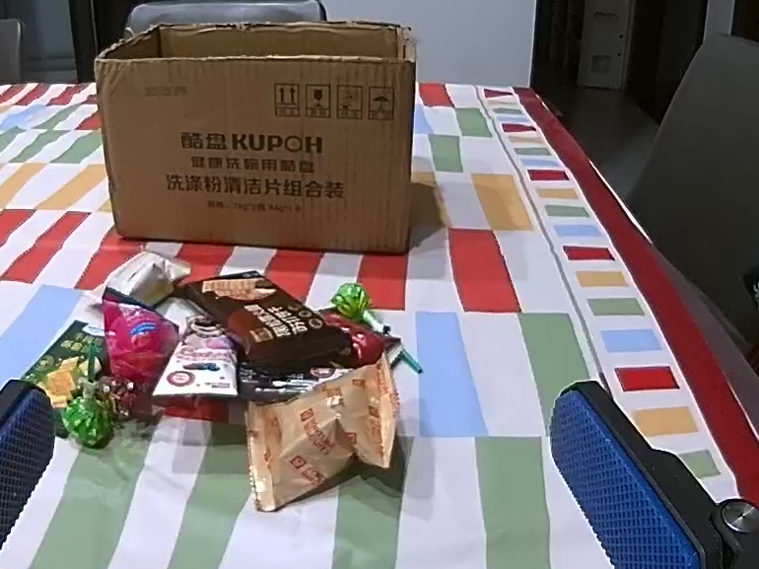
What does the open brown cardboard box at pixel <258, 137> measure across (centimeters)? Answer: around 23 centimetres
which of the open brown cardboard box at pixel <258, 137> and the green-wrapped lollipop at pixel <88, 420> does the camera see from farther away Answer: the open brown cardboard box
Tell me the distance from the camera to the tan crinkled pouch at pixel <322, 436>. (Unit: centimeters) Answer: around 27 centimetres
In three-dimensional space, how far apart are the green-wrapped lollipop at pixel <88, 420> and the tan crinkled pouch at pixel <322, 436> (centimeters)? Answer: around 12 centimetres
